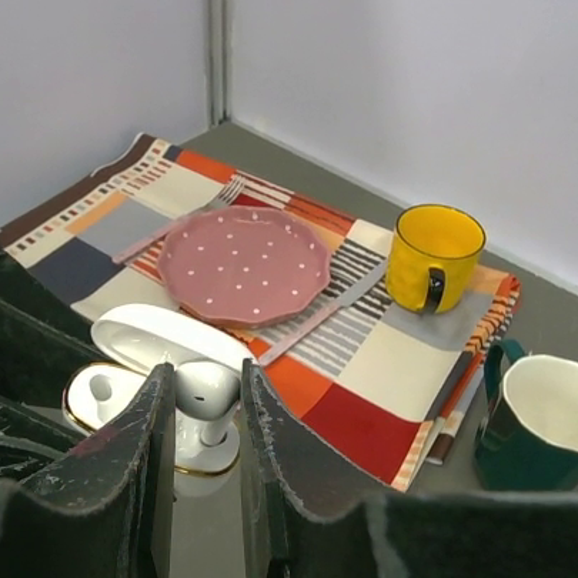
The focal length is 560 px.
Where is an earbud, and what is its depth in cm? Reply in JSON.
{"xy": [207, 388], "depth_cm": 12.4}
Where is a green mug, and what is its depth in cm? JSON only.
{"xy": [557, 418], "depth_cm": 42.9}
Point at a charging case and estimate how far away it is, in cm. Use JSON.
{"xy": [144, 336], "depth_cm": 15.8}
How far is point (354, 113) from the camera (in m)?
0.762
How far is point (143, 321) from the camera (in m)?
0.158
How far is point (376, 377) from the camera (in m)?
0.540
